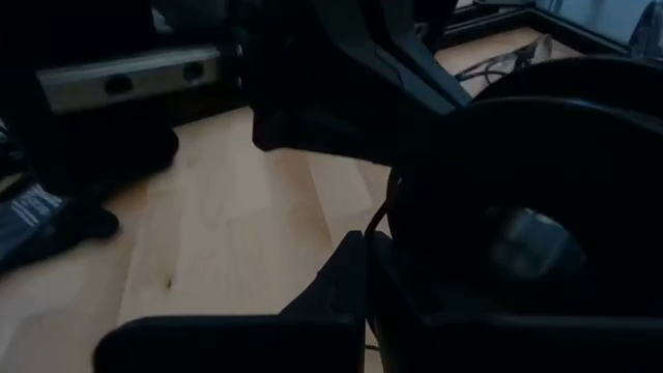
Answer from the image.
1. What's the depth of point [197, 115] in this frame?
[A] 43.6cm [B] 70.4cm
[A]
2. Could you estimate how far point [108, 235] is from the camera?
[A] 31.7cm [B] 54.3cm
[A]
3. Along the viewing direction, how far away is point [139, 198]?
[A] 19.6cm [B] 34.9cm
[B]
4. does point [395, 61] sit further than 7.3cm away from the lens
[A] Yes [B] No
[A]
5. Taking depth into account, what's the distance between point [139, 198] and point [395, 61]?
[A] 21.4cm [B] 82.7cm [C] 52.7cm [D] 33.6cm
[D]
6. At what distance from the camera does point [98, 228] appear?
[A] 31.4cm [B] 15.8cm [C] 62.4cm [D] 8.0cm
[A]
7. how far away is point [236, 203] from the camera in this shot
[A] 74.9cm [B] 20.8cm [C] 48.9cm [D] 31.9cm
[D]
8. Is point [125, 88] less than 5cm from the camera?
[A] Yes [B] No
[B]
